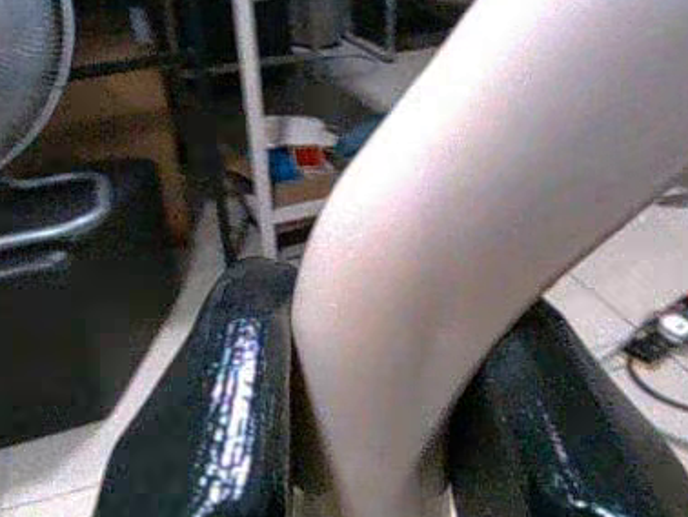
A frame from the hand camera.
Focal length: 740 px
- camera-to-point (596, 390) distance (centimeters): 6.4
- shallower of point (536, 263) and point (71, 257): point (536, 263)
- camera-to-point (335, 401) distance (centimeters): 7.2
